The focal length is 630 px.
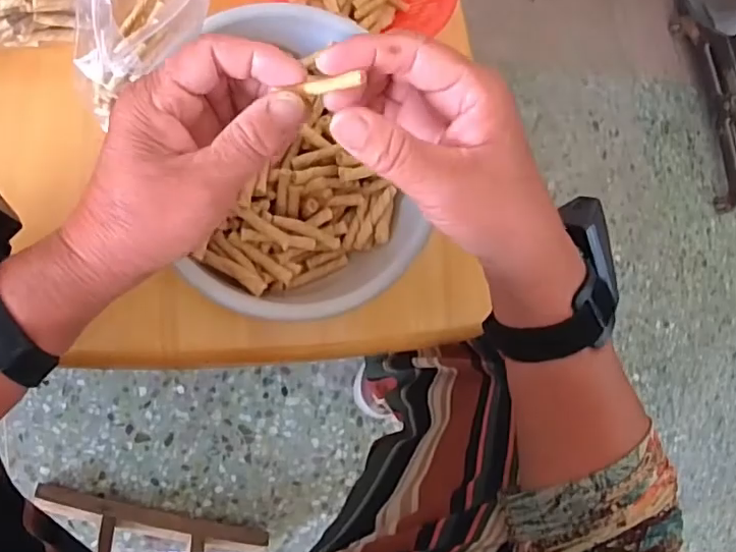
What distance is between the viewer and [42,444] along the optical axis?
73.0 centimetres

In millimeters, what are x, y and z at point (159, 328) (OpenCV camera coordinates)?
(-132, 36, 388)

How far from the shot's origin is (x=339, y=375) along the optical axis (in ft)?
2.884

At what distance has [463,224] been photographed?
280mm

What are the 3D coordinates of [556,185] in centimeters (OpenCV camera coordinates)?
(32.1, -13.8, 101.8)

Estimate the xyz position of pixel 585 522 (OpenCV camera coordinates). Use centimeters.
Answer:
(13.4, 14.8, 33.8)

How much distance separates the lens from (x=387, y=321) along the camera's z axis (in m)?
0.446

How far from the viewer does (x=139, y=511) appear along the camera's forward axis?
28.74 inches

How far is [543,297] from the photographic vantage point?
0.302m

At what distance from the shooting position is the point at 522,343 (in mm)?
331

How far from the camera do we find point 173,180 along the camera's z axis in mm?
252

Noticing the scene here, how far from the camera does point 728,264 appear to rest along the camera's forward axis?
46.44 inches

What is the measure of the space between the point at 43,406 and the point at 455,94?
70.3 cm
